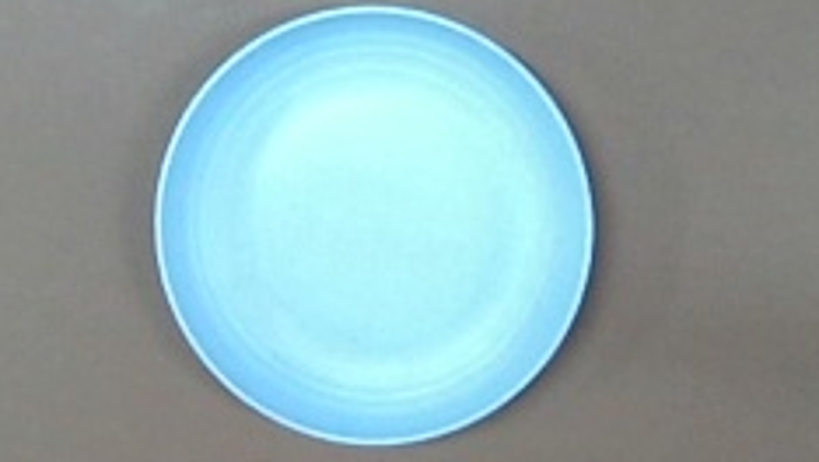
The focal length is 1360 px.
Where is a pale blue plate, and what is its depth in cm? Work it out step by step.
Position in the image: (376, 225)
Opposite edges: (155, 227), (596, 227)
Size in the image = 596 - 155 = 441 px
Actual size ~ 20.4 cm
Distance from the camera = focal length * actual size / size in the image = 1360 * 20.4 / 441 = 62.9 cm
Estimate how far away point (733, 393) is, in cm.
65.1
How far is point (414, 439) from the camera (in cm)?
64.5
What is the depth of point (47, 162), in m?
0.648
